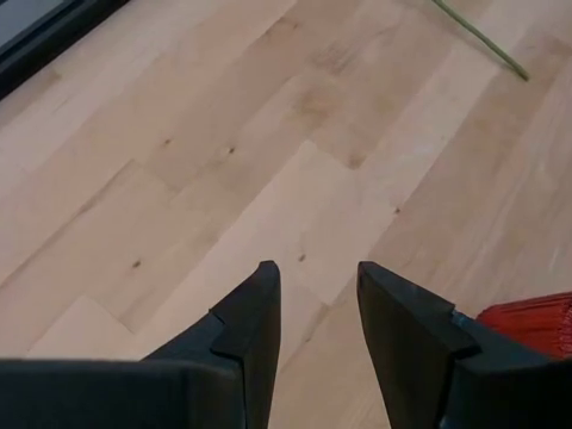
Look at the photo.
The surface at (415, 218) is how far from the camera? About 0.304 m.
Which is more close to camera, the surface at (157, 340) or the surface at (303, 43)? The surface at (157, 340).
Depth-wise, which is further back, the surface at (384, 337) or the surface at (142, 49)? The surface at (142, 49).
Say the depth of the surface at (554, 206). About 0.319 m.
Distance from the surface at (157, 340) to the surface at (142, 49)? About 0.243 m.
